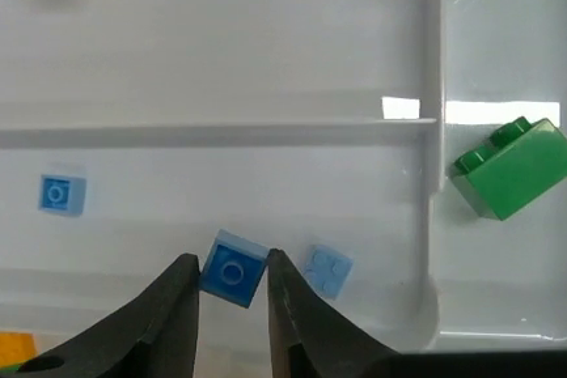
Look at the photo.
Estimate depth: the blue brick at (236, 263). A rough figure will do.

Its depth is about 15 cm.

